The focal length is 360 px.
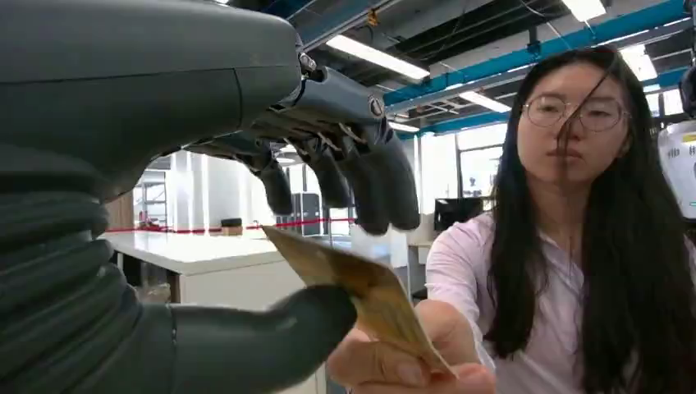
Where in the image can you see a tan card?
(362,287)

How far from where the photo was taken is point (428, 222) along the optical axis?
2814mm
